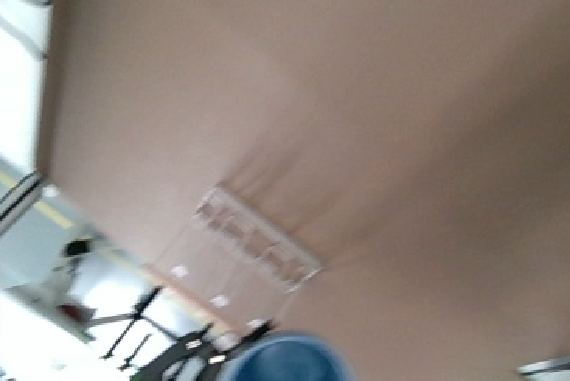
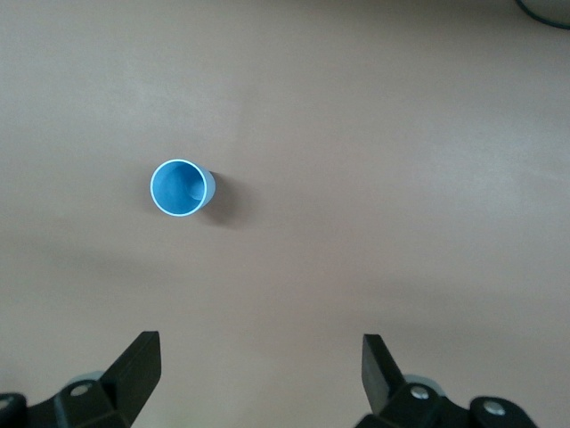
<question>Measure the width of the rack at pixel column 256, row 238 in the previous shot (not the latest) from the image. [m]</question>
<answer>~0.254 meters</answer>
